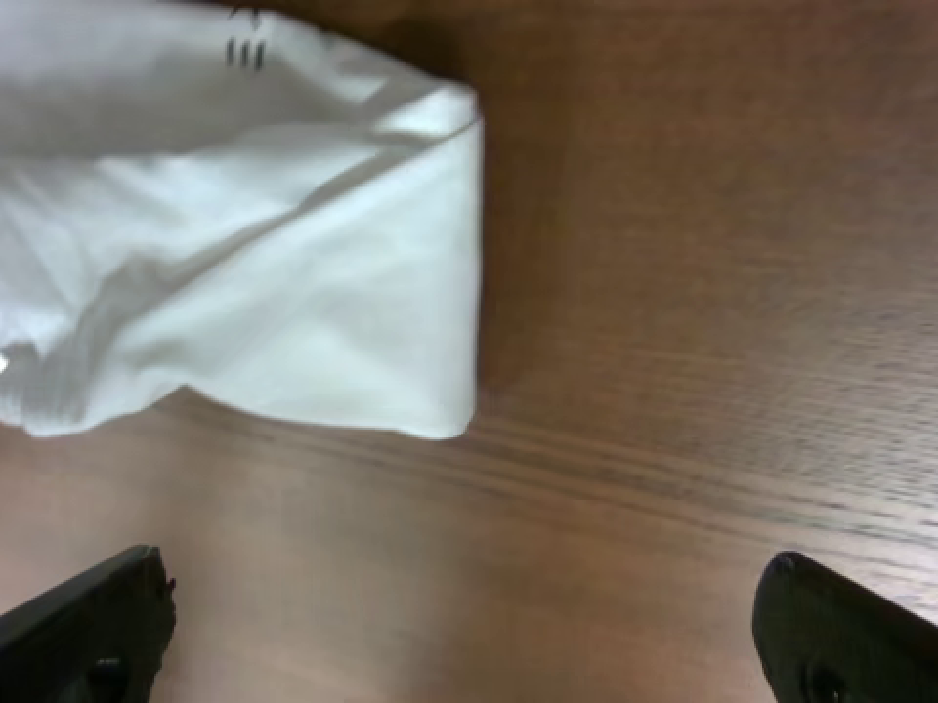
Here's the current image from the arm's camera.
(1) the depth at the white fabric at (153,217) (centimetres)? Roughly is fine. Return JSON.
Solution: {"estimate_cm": 23}
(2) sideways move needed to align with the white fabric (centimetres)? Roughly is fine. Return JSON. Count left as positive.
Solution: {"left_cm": 11}
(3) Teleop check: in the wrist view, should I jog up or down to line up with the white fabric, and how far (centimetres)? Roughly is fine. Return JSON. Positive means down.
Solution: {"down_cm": -2}
